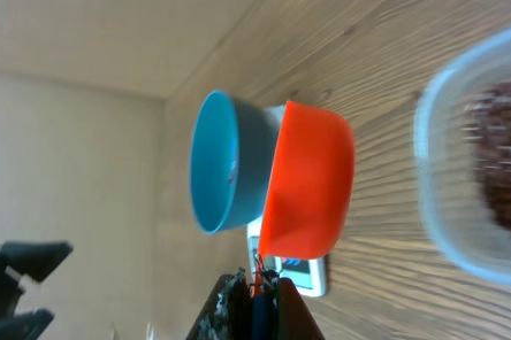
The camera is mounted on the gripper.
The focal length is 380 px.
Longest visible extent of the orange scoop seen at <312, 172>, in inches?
2.2 in, roughly.
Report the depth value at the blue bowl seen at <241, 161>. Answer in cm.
The blue bowl seen at <241, 161> sits about 36.4 cm away.
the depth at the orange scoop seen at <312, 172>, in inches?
Roughly 5.1 in from the viewpoint.
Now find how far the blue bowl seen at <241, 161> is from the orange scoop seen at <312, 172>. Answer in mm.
My estimate is 238 mm.
